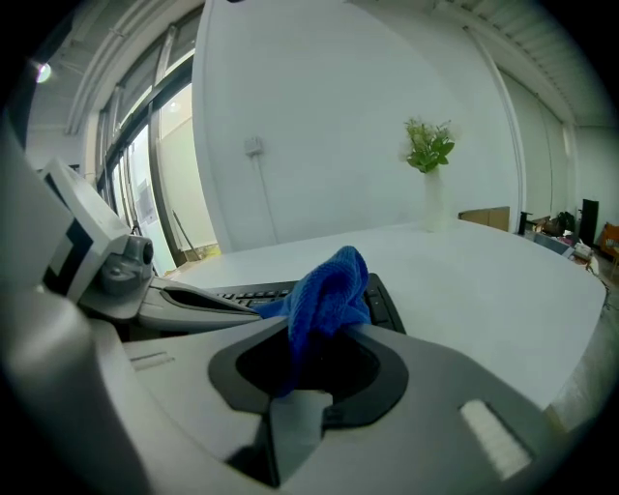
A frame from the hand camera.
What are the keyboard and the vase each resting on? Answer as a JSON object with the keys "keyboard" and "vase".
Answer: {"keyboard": "on the white table", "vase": "on the white table"}
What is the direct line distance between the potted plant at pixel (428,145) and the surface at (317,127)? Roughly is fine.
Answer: 520 mm
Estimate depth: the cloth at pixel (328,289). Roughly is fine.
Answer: 80 mm
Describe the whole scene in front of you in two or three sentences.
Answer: A blue cloth is at my gripper, in front of a dark keyboard on a large white table. A white vase with green leaves and pale flowers stands toward the back of the table, near a white wall. There are tall dark-framed windows or glass doors on the left and some clutter in the background on the right.
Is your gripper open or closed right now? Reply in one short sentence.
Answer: My gripper looks closed, or nearly so, around a blue cloth.
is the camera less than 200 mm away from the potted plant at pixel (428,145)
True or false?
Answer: false
